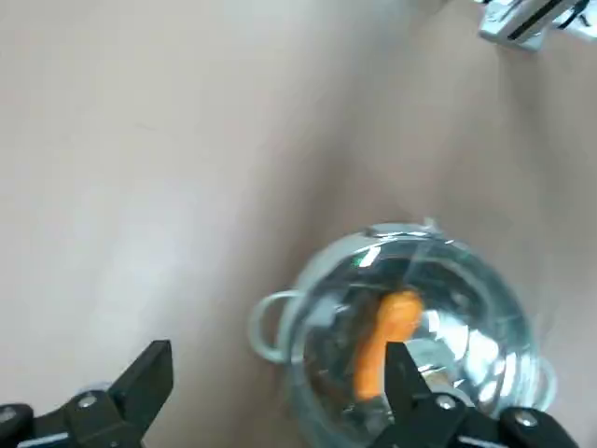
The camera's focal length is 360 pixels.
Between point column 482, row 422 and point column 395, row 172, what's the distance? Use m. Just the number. 0.414
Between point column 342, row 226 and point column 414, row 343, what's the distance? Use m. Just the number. 0.168
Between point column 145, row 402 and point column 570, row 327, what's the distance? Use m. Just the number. 0.565
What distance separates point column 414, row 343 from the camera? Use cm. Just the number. 40.1
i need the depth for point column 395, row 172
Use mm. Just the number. 481
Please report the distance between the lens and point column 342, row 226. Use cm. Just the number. 48.1
